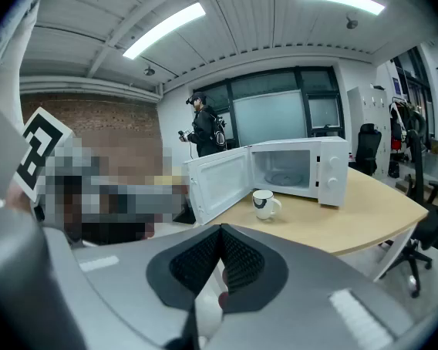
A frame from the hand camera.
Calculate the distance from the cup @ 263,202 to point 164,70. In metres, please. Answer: The distance is about 3.072 metres.
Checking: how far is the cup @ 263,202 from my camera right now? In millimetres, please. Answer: About 379 millimetres from the camera.
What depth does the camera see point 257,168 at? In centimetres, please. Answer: Roughly 63.9 centimetres.
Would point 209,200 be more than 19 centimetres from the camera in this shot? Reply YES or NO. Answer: YES.
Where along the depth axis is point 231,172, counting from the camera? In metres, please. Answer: The camera is 0.519 metres from point 231,172.
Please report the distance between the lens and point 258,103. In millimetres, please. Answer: Approximately 2218 millimetres.
